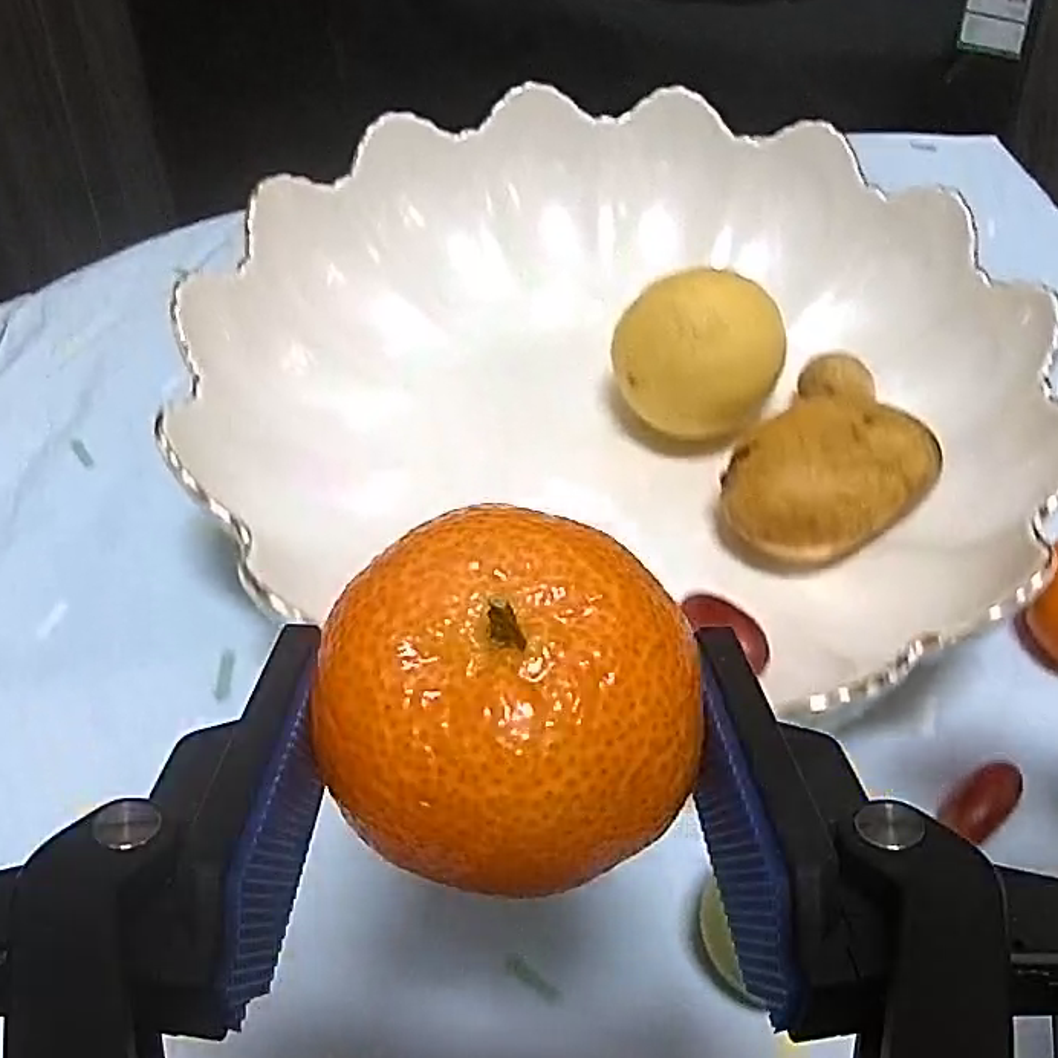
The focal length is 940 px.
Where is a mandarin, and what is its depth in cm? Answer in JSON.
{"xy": [503, 678], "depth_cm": 9.0}
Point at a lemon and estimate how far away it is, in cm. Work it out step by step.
Location: (699, 346)
Opposite edges: (635, 416), (762, 289)
Span in pixels = √((762 − 635)² + (416 − 289)²) = 180 px
Physical span ≈ 5.8 cm
Depth = focal length × physical span / span in pixels = 940 × 5.8 / 180 = 30.3 cm
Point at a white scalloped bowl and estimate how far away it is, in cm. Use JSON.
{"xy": [402, 353], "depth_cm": 33.9}
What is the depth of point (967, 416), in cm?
28.9
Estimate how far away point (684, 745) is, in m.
0.097
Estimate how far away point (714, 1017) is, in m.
0.185
